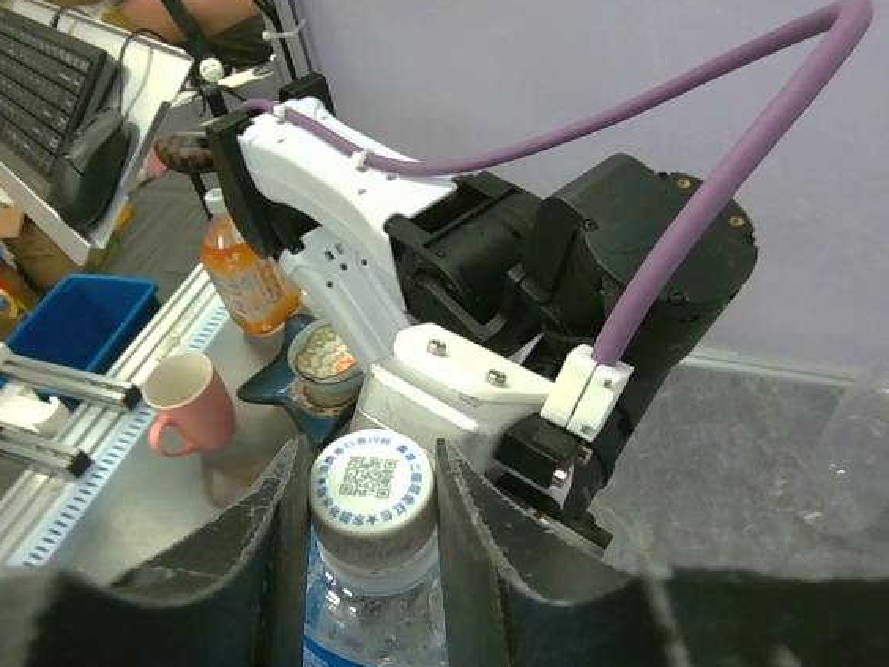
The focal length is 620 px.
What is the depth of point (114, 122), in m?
0.508
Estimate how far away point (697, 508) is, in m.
0.582
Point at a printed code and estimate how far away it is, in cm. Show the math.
Location: (368, 476)
Opposite edges: (344, 474), (392, 479)
Size in the image = sqrt((392 - 344)^2 + (479 - 474)^2) = 48 px
Physical size ≈ 1.0 cm
Distance = focal length * physical size / size in the image = 620 * 1.0 / 48 = 12.9 cm
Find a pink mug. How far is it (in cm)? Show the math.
Location: (186, 393)
Opposite edges: (176, 356), (197, 451)
Size in the image = sqrt((197 - 176)^2 + (451 - 356)^2) = 97 px
Physical size ≈ 11.4 cm
Distance = focal length * physical size / size in the image = 620 * 11.4 / 97 = 72.9 cm
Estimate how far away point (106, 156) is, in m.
0.505
